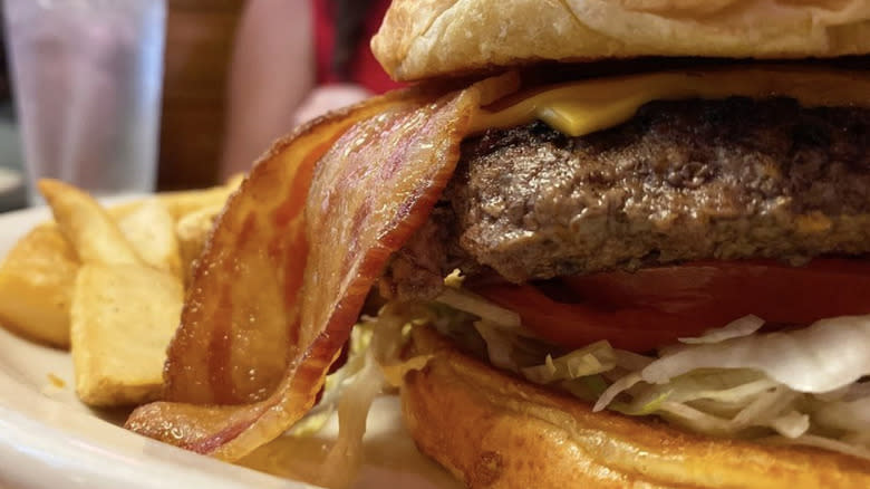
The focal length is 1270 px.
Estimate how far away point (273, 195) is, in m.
0.27
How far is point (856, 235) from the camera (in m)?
0.21
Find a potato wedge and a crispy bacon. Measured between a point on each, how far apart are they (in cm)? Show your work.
Potato wedge: pixel (122, 332), depth ≈ 29.2 cm
Crispy bacon: pixel (300, 267), depth ≈ 27.4 cm
Gap across the image ≈ 4.5 cm
Depth gap = 29.2 - 27.4 = 1.8 cm
Distance = √(gap across the image² + depth gap²) = √(4.5² + 1.8²) = 4.8 cm
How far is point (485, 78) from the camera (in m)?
0.24
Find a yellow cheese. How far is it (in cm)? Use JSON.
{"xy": [649, 87], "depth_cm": 22.5}
